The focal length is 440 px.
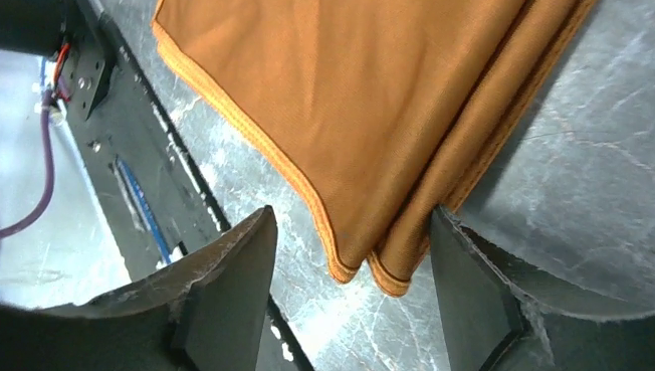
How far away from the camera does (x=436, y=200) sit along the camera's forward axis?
0.150 metres

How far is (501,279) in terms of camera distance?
8.4 centimetres

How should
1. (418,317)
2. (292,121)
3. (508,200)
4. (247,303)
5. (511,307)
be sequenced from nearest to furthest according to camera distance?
(511,307) < (247,303) < (508,200) < (418,317) < (292,121)

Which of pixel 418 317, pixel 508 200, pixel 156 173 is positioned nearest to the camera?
pixel 508 200

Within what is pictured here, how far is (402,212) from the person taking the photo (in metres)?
0.159

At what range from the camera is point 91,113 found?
0.374 meters

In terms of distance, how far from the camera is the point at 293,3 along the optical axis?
20.6 centimetres

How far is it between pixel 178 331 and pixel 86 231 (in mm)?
376

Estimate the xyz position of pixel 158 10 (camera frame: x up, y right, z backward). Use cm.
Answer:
(11.4, -11.0, -28.5)

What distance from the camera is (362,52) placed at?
18.0cm

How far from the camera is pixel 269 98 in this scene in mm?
222

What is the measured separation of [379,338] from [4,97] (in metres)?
0.617

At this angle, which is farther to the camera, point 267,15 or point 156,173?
point 156,173

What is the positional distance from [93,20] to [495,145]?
35.7cm

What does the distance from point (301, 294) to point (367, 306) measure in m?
0.041

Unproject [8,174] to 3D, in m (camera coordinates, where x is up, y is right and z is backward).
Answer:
(0.015, -0.402, -0.574)

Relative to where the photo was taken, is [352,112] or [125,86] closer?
[352,112]

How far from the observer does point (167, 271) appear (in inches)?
3.71

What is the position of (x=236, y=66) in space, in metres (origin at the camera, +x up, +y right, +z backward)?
(0.065, -0.049, -0.239)

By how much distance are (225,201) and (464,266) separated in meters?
0.182

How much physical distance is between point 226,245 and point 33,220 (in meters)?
0.490

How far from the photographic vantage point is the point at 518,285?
0.081 metres

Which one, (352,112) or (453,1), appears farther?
(352,112)
